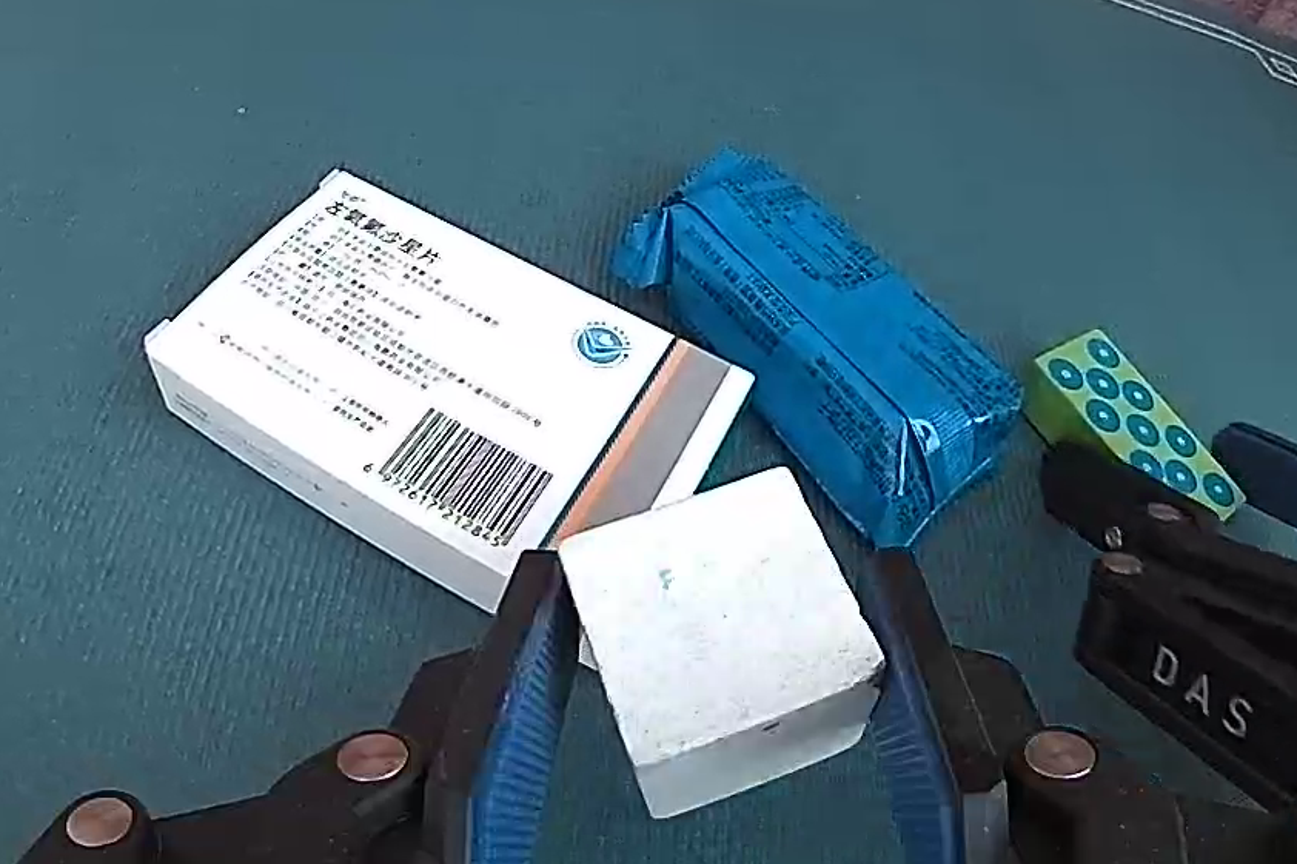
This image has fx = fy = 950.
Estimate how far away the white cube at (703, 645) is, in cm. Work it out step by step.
Actual span ≈ 2.9 cm
Opposite edges: (602, 686), (849, 588)
Span in the image = √((849 − 602)² + (686 − 588)²) = 266 px
Distance = focal length × actual span ÷ span in the image = 950 × 2.9 ÷ 266 = 10.4 cm
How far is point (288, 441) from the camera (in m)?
0.147
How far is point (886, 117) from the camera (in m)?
0.302
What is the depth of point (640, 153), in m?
0.256
